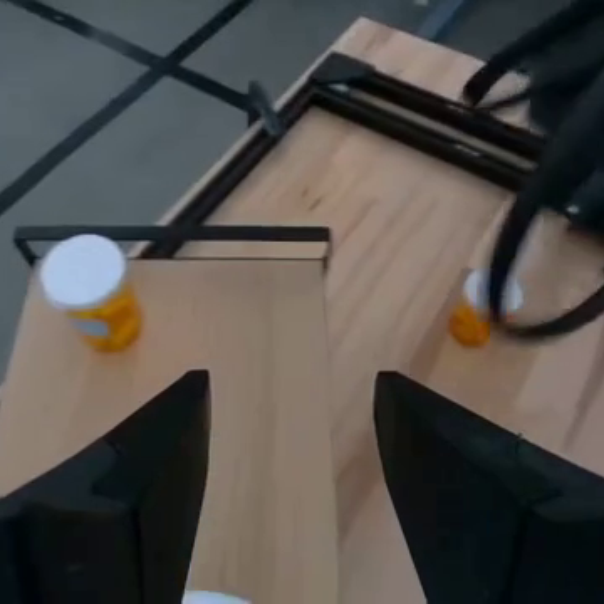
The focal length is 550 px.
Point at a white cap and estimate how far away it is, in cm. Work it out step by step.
Pixel: (83, 269)
Edges: (41, 272), (124, 272)
Size in the image = 124 - 41 = 83 px
Physical size: about 4.4 cm
Depth = focal length * physical size / size in the image = 550 * 4.4 / 83 = 29.2 cm
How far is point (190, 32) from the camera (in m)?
2.155
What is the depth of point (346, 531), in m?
0.417
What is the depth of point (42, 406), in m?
0.318
